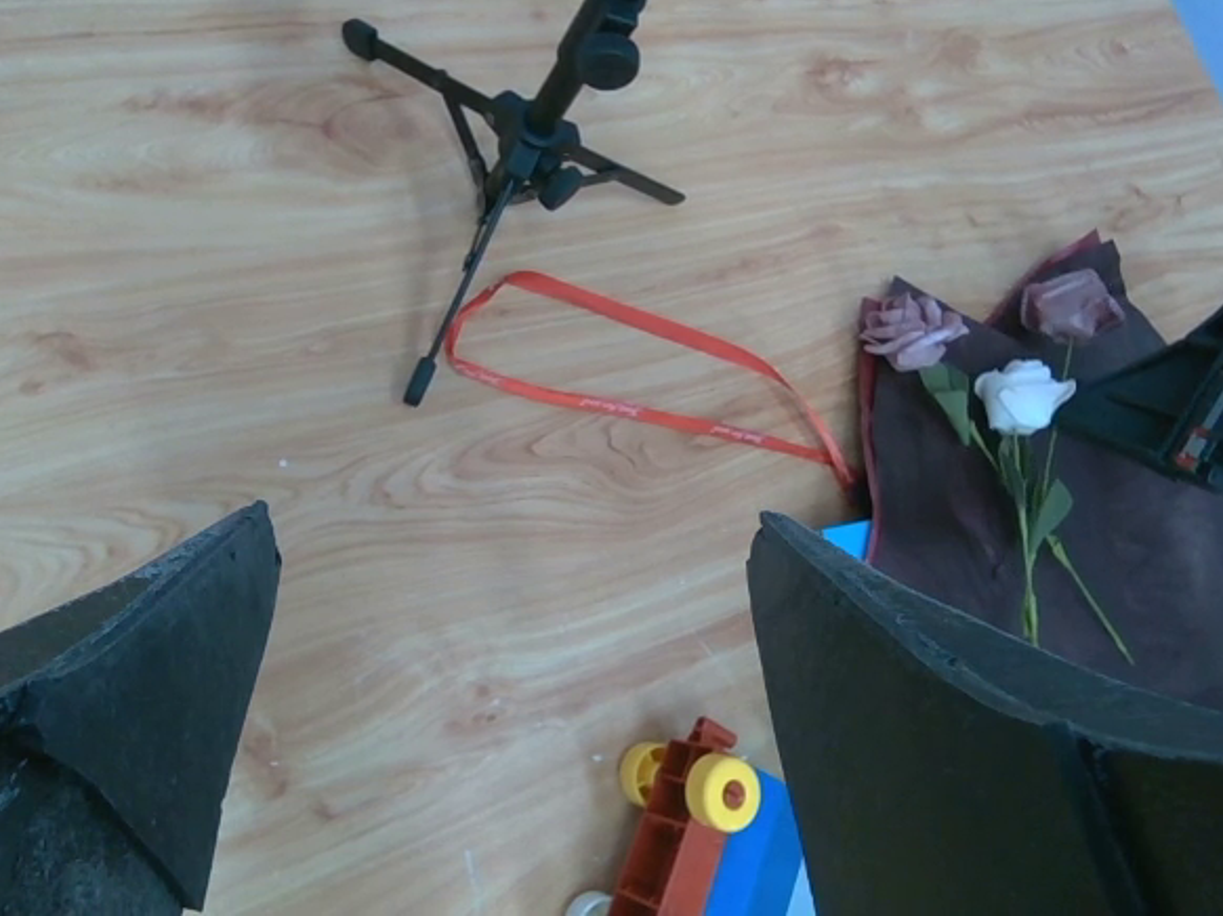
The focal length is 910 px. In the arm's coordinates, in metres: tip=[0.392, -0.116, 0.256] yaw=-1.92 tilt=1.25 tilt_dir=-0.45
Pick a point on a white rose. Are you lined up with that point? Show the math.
White rose: pixel (1020, 391)
Where the gripper would land if it went straight down: (340, 657)
Error right in the picture ≈ 0.340 m
Error up in the picture ≈ 0.144 m
Picture right, in the arm's axes = (cos(yaw), sin(yaw)) = (cos(-1.92), sin(-1.92)) = (-0.342, -0.940)
Picture up, in the arm's axes = (-sin(yaw), cos(yaw)) = (0.940, -0.342)
Move = error right × picture right + error up × picture up = 0.340 × (-0.342, -0.940) + 0.144 × (0.940, -0.342) = (0.019, -0.369) m
New position = tip + move = (0.392, -0.116) + (0.019, -0.369) = (0.411, -0.485) m
Distance to move = √(0.019² + (-0.369)²) = 0.369 m
Lined up (within 0.02 m)? 0.369 ≥ 0.02, so no
